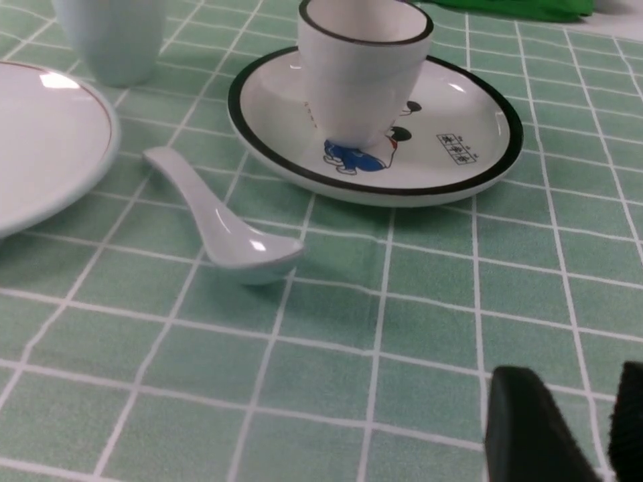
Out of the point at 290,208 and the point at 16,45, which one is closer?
the point at 290,208

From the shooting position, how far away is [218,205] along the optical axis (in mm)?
324

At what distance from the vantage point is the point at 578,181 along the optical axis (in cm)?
39.1

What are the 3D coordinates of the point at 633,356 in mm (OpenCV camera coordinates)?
(149, 55, 282)

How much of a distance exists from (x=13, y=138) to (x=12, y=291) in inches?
4.67

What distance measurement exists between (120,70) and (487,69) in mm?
286

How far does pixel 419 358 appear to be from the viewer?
0.273 metres

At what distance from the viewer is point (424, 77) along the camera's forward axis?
446 millimetres

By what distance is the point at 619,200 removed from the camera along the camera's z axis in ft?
1.237

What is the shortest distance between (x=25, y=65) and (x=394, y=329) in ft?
0.961

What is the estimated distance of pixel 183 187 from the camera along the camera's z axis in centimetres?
33.3

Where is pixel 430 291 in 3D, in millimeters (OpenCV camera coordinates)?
(55, 26, 305)

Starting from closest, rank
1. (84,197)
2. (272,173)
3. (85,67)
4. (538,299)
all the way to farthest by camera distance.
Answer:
(538,299) → (84,197) → (272,173) → (85,67)

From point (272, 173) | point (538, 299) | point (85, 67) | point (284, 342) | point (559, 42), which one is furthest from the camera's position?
point (559, 42)

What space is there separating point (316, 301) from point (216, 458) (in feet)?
0.298

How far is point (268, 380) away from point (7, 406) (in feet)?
0.330

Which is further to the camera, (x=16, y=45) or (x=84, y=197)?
(x=16, y=45)

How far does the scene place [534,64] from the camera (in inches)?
20.36

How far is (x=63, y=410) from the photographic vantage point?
244mm

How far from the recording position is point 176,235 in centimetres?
32.4

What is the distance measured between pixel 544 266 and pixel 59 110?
299 millimetres

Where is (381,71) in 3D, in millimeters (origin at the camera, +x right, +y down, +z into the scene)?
(33, -94, 336)

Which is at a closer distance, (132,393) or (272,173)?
(132,393)
